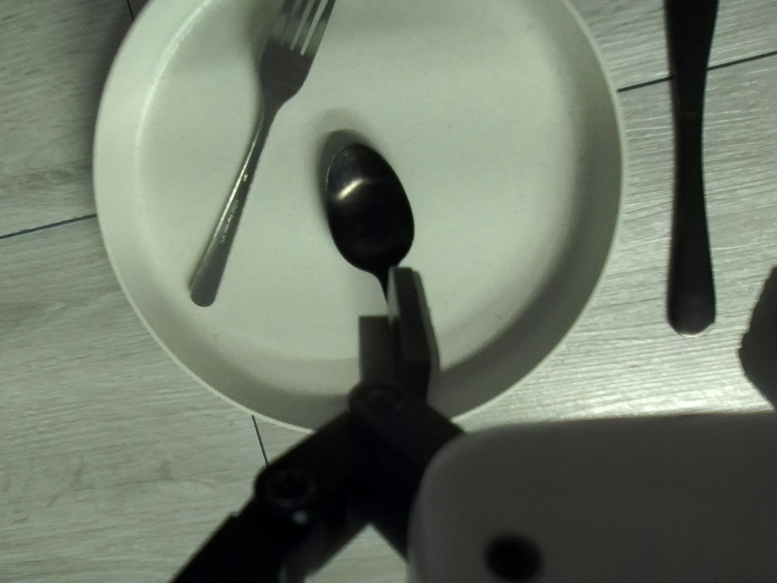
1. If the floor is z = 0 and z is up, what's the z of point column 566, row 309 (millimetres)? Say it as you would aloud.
seventeen millimetres
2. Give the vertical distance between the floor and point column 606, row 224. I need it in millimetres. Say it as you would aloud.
nineteen millimetres
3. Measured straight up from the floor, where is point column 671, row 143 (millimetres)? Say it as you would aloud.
zero millimetres
